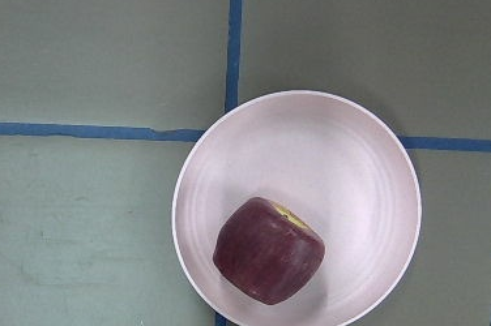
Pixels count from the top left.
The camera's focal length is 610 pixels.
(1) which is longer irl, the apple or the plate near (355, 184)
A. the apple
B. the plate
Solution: B
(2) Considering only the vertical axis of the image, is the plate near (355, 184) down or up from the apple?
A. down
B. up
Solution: B
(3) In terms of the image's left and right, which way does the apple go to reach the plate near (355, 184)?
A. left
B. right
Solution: B
